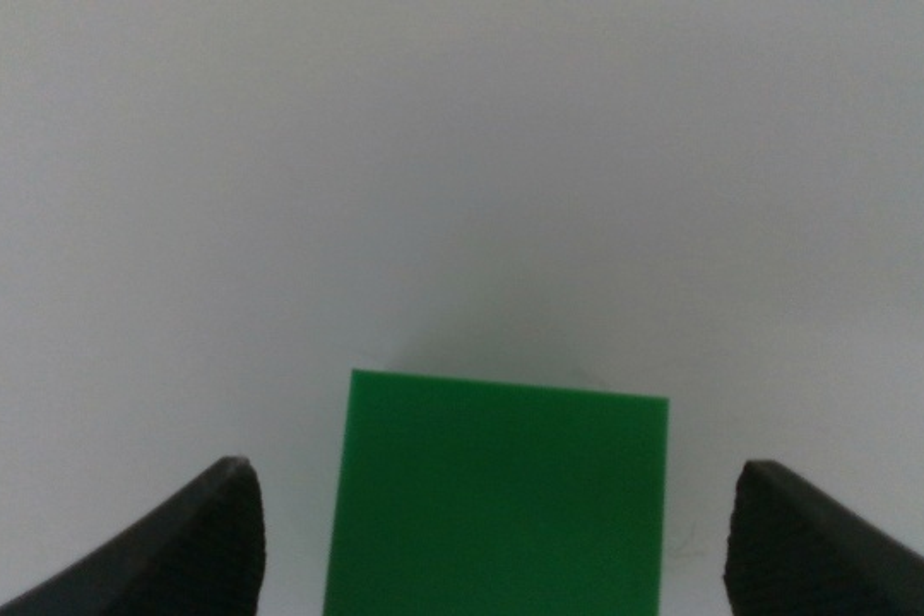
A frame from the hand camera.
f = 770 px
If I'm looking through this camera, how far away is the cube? The cube is at a depth of 122 mm.
